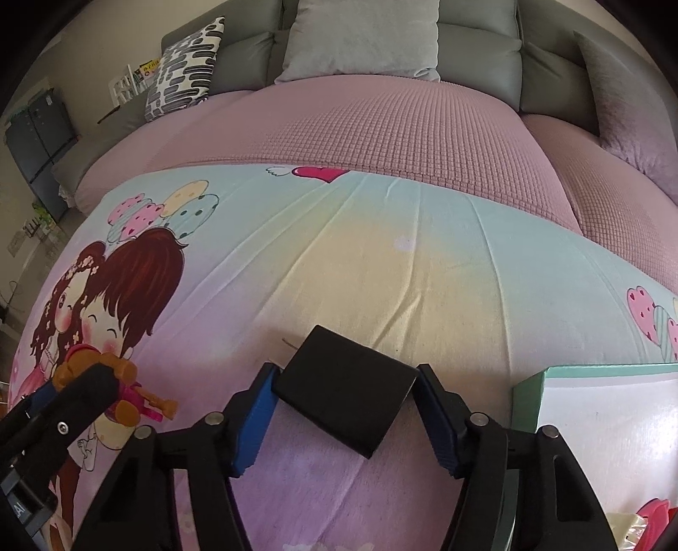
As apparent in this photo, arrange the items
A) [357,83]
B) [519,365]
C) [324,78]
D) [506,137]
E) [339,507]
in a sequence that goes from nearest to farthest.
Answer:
[339,507], [519,365], [506,137], [357,83], [324,78]

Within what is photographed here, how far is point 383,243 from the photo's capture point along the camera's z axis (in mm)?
162

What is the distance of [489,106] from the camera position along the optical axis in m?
0.350

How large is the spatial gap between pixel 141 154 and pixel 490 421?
0.799 meters

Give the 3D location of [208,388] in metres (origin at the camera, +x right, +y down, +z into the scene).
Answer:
(-0.075, 0.049, 0.125)

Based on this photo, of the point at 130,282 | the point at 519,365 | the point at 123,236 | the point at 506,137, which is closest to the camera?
the point at 519,365

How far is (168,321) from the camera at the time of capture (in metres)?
0.148

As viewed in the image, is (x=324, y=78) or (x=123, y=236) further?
(x=324, y=78)

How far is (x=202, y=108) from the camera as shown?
54.4 centimetres

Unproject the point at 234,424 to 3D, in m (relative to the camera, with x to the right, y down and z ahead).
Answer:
(-0.036, 0.041, 0.074)

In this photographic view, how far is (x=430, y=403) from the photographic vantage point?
0.296 feet

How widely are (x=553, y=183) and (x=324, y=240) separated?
307mm

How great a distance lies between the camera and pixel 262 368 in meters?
0.109

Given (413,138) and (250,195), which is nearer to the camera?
(250,195)

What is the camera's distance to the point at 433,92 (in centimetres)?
35.3

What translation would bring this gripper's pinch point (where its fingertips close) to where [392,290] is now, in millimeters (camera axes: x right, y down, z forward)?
(26, -42, 15)

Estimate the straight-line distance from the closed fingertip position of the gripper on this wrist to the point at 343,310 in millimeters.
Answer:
33

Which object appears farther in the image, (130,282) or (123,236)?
(123,236)

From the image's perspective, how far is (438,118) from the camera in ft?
0.931

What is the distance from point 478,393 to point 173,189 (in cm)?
34.8

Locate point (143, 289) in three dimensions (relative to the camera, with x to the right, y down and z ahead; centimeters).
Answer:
(-16.2, -0.8, 16.5)

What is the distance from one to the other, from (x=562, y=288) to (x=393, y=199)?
14.3cm

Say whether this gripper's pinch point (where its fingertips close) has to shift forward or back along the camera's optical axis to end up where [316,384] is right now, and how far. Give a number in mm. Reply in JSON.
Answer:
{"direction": "back", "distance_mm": 27}

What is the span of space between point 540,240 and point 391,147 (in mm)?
182

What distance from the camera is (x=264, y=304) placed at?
148 mm

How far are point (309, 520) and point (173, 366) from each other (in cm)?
11.7

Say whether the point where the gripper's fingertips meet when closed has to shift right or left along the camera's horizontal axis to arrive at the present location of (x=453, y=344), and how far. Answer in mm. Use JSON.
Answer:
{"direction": "right", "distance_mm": 55}
